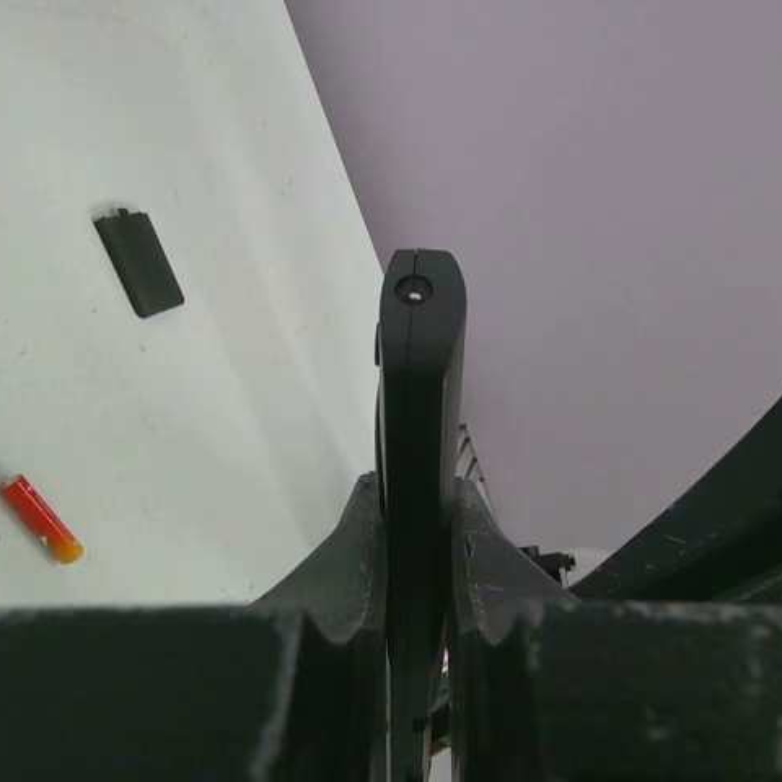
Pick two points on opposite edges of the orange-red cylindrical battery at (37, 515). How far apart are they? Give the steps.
True size ~ 4.3 cm
Edges: (8, 481), (74, 560)
Apparent size = sqrt((74 - 8)**2 + (560 - 481)**2) = 103 px
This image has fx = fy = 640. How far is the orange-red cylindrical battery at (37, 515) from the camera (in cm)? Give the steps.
Distance from the camera = focal length * true size / apparent size = 640 * 4.3 / 103 = 26.7 cm
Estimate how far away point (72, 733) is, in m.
0.038
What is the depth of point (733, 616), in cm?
4.2
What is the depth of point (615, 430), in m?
0.771
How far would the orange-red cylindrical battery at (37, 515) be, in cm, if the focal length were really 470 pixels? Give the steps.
Distance from the camera = focal length * true size / apparent size = 470 * 4.3 / 103 = 19.6 cm
